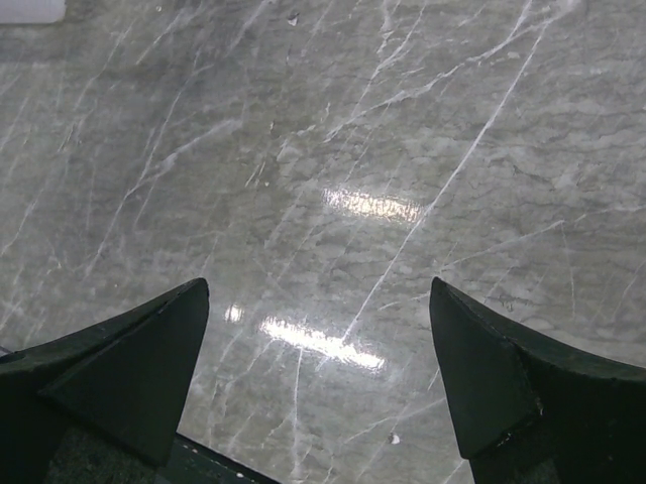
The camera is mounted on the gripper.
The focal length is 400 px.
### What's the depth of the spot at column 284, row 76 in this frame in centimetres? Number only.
37.7

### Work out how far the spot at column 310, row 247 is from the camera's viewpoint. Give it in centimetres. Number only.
35.2

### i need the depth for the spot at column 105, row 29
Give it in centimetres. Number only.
47.0

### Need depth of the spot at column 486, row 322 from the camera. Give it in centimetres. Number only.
10.0

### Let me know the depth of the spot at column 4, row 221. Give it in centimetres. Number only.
50.6

